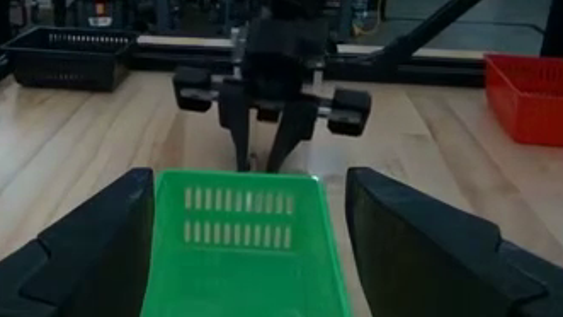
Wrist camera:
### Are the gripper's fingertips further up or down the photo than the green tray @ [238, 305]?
up

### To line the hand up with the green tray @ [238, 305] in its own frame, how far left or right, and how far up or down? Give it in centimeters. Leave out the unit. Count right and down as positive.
[0.7, 18.2]

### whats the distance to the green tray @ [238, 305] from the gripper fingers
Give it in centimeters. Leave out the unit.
25.7

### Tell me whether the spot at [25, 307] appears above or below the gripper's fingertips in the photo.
below

